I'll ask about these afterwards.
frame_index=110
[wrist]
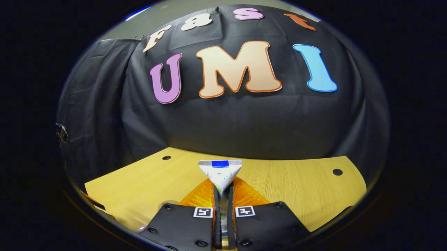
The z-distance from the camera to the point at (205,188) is one hundred four millimetres.
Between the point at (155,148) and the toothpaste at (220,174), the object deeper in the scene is the point at (155,148).
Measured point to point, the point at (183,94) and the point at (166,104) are one hundred forty-nine millimetres apart.
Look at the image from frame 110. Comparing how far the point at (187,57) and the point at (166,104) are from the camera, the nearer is the point at (187,57).
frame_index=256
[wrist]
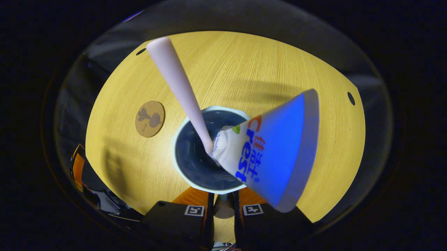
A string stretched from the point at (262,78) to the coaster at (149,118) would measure two hundred fifty-eight millimetres.
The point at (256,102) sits one hundred ninety-five millimetres from the camera.
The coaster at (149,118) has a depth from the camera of two hundred one millimetres.
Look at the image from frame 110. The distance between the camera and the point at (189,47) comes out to four hundred forty-one millimetres.
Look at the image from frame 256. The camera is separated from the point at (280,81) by one hundred ninety-nine millimetres.
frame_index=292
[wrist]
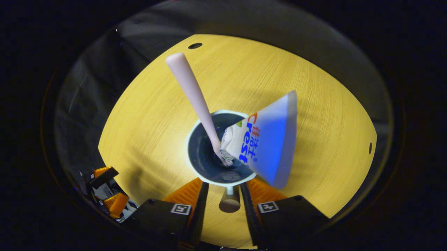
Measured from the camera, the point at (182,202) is seventy-one millimetres away.
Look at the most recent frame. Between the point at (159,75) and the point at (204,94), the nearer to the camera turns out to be the point at (204,94).
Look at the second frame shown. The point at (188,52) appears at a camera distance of two hundred thirty-two millimetres.
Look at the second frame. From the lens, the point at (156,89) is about two hundred fourteen millimetres away.
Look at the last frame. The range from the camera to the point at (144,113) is two hundred ninety-one millimetres.
